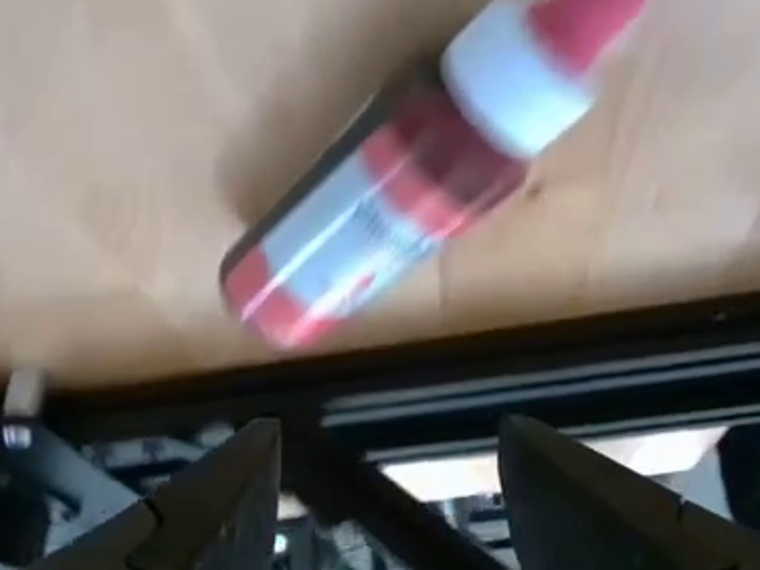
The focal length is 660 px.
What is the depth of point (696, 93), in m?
0.162
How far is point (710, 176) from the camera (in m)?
0.187
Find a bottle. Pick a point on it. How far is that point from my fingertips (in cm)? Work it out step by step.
Where the fingertips would meet: pixel (398, 449), depth ≈ 11.0 cm
Bottle: pixel (423, 164), depth ≈ 12.9 cm
Ahead = object depth − fingertip depth = 12.9 − 11.0 = 1.9 cm
Right of the fingertips ≈ 0.7 cm
Down from the fingertips ≈ -5.2 cm
Distance = √(ahead² + right² + down²) = √(1.9² + 0.7² + (-5.2)²) = 5.6 cm
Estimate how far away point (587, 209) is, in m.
0.197
